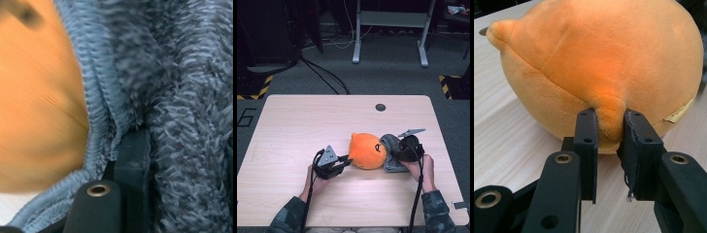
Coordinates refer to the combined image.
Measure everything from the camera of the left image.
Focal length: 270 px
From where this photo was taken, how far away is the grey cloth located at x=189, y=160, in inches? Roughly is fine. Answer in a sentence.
The grey cloth located at x=189, y=160 has a depth from the camera of 3 inches.
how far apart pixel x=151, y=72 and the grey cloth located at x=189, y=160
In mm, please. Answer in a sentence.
The grey cloth located at x=189, y=160 lies at a distance from pixel x=151, y=72 of about 30 millimeters.
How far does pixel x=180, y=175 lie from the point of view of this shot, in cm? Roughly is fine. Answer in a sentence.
Pixel x=180, y=175 has a depth from the camera of 8 centimeters.
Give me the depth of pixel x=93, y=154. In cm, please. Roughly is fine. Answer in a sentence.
Pixel x=93, y=154 lies at roughly 10 centimeters from the camera.
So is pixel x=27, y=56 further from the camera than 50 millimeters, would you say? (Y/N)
Y.
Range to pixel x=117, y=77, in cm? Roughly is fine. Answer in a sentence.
Pixel x=117, y=77 has a depth from the camera of 8 centimeters.
